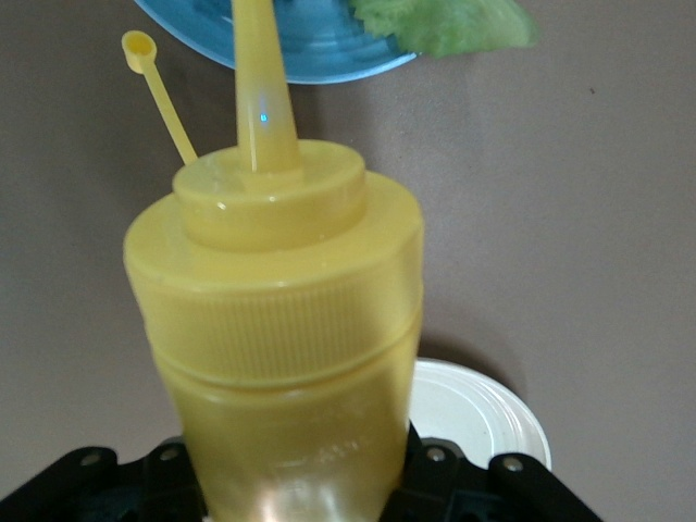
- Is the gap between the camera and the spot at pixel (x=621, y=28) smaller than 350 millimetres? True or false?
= True.
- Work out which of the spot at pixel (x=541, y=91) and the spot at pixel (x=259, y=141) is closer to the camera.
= spot at pixel (x=259, y=141)
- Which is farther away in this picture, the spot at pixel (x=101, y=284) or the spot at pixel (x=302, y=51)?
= spot at pixel (x=101, y=284)
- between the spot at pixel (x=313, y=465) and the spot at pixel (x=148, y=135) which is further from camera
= spot at pixel (x=148, y=135)
